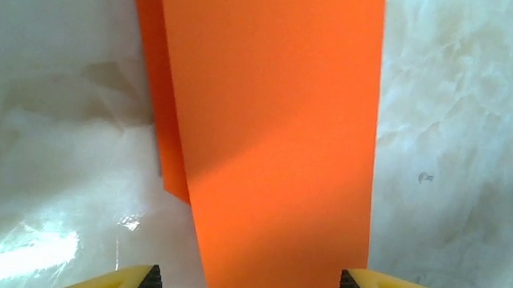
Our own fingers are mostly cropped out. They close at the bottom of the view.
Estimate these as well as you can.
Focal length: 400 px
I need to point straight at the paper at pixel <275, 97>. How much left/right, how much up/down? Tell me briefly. 0.8 cm to the right and 2.6 cm up, roughly.
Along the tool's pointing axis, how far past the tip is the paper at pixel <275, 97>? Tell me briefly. Approx. 5.9 cm.
